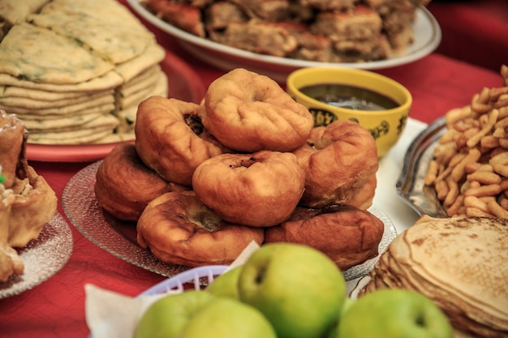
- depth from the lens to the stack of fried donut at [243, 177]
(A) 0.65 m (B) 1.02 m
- A
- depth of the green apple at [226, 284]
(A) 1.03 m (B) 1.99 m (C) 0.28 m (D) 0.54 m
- D
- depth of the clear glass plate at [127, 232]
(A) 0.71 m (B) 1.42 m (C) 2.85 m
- A
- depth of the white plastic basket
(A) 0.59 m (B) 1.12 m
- A
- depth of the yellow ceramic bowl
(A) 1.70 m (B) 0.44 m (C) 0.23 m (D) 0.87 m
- D
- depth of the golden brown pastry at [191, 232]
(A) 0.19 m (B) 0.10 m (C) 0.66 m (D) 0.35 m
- C
